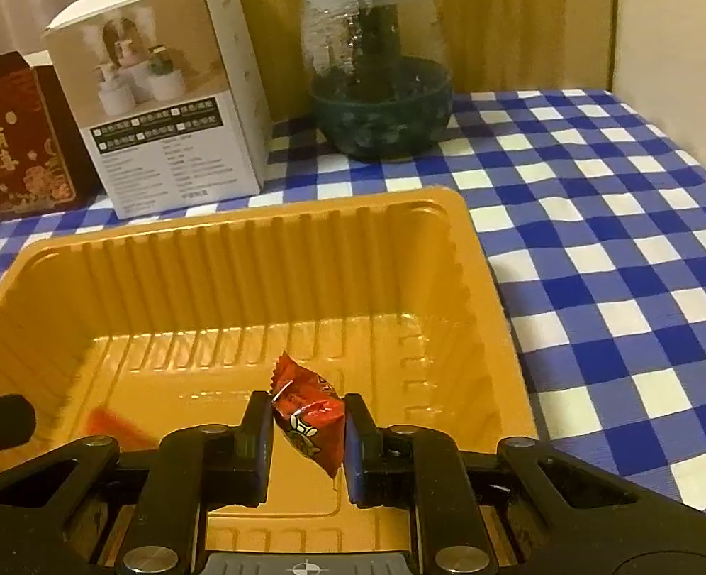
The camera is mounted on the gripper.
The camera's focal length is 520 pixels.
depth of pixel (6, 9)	106.9 cm
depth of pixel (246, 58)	43.3 cm
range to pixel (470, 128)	47.6 cm
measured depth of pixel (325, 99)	41.3 cm
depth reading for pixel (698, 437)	21.5 cm
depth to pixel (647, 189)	37.7 cm
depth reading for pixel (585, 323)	28.3 cm
